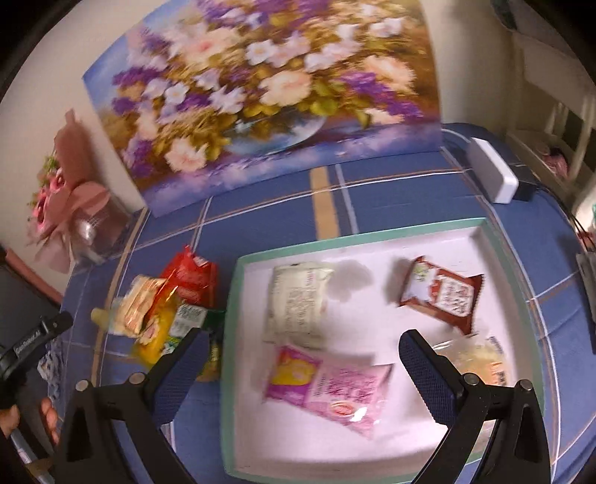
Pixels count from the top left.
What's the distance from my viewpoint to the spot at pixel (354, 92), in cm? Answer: The depth is 26 cm.
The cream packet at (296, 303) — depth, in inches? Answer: Roughly 8 in.
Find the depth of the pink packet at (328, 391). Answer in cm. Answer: Somewhere near 15 cm.
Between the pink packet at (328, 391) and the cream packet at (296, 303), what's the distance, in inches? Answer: About 4 in apart.
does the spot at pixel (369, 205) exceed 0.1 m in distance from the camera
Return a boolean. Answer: true
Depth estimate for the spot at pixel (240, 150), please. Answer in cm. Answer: Estimated at 34 cm.
